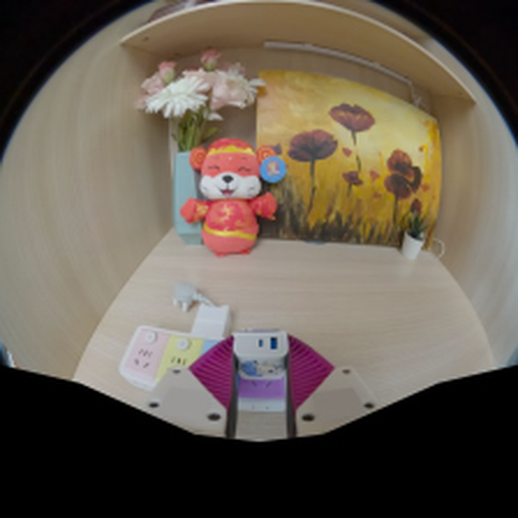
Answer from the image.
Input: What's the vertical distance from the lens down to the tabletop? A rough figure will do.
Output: about 23 centimeters
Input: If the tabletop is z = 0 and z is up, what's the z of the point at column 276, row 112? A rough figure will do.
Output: about 28 centimeters
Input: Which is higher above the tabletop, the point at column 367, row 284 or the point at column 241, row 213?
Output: the point at column 241, row 213
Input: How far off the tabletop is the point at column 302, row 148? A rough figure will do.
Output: about 20 centimeters
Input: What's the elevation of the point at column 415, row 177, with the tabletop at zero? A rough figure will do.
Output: about 19 centimeters
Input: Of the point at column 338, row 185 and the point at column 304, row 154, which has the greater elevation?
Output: the point at column 304, row 154
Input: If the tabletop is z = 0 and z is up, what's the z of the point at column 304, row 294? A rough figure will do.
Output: about 0 centimeters
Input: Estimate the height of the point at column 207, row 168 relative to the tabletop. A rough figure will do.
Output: about 17 centimeters
